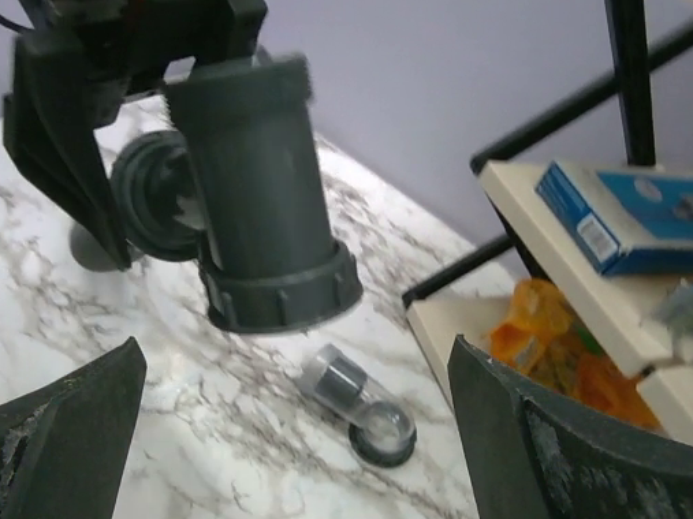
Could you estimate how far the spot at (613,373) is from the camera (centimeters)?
roughly 58.2 centimeters

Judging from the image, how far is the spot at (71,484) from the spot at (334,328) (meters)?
roughly 0.536 meters

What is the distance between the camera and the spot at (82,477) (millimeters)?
roughly 105 millimeters

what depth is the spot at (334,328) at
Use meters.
roughly 0.633 meters

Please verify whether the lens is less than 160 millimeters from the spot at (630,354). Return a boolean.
false

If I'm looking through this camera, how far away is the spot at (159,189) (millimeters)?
roughly 263 millimeters

